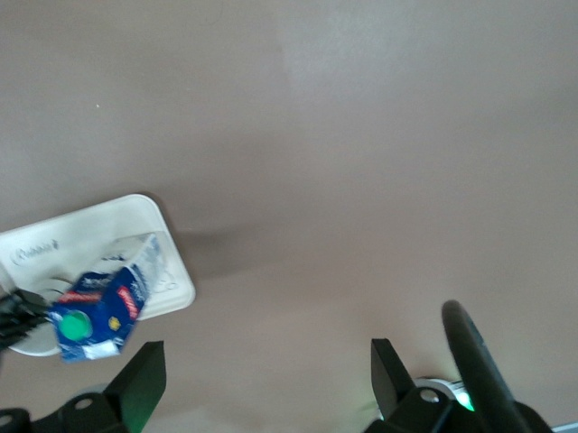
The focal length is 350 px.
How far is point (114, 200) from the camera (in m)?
0.557
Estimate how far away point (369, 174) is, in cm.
56.9
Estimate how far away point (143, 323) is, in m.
0.643
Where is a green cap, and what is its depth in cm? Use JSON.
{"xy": [75, 325], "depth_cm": 39.7}
